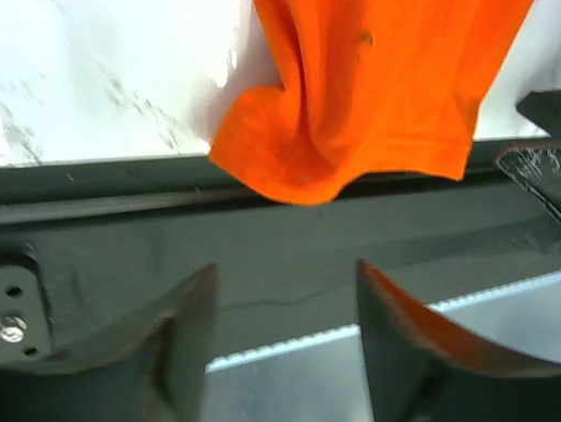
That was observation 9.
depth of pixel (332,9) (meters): 0.165
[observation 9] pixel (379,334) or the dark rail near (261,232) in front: pixel (379,334)
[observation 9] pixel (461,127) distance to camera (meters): 0.235
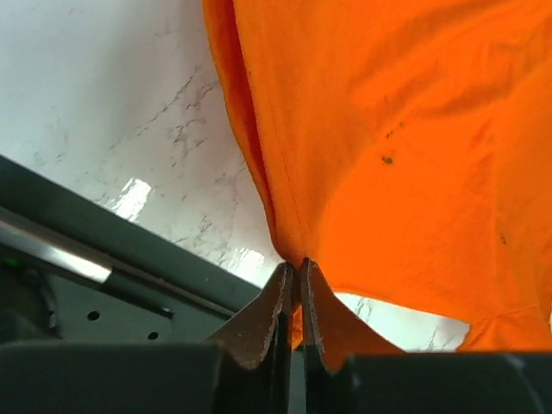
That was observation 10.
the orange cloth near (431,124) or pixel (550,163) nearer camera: orange cloth near (431,124)
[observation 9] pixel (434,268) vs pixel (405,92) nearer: pixel (405,92)
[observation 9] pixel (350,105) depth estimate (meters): 0.175
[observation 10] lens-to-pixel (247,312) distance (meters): 0.097
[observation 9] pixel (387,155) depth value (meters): 0.225
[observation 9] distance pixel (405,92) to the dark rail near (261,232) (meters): 0.105
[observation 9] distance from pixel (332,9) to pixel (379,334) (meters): 0.122
